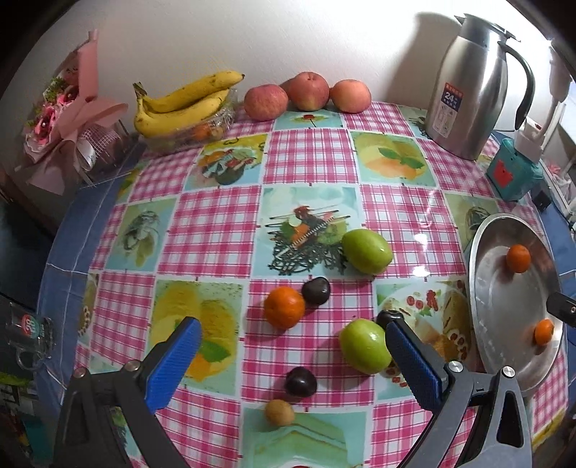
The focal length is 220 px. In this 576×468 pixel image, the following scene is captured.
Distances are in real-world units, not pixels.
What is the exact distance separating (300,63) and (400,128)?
0.753 feet

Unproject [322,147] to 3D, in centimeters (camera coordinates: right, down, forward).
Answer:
(4.5, -15.6, 29.7)

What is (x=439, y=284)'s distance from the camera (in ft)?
0.656

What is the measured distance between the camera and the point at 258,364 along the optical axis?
0.188m

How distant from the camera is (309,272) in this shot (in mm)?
223

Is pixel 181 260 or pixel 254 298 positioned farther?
pixel 181 260

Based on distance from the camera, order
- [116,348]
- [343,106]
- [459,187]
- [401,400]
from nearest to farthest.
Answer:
[401,400]
[116,348]
[459,187]
[343,106]

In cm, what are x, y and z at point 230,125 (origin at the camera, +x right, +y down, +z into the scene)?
(-11.3, -23.6, 34.7)

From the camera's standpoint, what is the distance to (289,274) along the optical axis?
22.4 centimetres

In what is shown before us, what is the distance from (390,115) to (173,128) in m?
0.399

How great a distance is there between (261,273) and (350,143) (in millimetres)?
231

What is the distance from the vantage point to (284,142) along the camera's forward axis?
0.310 meters

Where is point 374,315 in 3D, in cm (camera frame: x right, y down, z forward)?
(8.0, 6.0, 19.8)

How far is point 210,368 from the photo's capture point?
18.9 cm

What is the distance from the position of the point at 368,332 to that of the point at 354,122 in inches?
13.20

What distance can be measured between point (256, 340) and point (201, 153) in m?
0.309

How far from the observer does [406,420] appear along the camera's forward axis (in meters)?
0.145

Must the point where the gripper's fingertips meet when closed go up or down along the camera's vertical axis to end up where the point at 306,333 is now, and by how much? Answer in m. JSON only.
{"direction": "down", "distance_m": 0.040}

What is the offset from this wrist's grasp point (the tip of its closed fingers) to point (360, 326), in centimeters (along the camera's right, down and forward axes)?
(5.5, 2.3, 3.3)

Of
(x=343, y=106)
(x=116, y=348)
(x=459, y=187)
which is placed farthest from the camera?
(x=343, y=106)

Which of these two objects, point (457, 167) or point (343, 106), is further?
point (343, 106)

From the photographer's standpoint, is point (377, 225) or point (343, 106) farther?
point (343, 106)

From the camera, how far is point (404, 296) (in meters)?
0.201

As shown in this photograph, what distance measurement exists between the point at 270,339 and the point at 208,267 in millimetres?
105

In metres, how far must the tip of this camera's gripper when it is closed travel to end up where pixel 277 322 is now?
0.058

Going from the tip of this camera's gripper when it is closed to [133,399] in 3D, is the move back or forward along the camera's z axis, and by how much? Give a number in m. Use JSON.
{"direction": "back", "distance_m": 0.085}

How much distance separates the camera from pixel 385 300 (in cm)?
20.2
